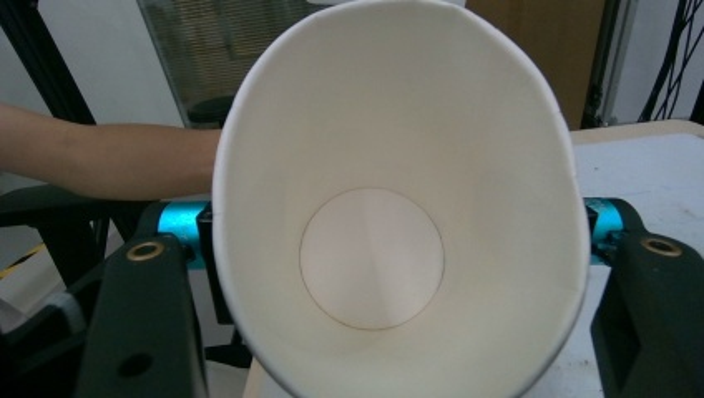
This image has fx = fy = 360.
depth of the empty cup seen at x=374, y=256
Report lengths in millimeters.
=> It's roughly 114 mm from the lens.
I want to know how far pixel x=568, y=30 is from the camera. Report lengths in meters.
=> Its depth is about 1.772 m.
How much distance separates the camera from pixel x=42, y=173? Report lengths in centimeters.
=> Close to 36.1 cm.
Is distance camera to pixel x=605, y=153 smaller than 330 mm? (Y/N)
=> N.
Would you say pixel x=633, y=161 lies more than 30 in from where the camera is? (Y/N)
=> N.
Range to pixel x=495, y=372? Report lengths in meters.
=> That's 0.068 m.
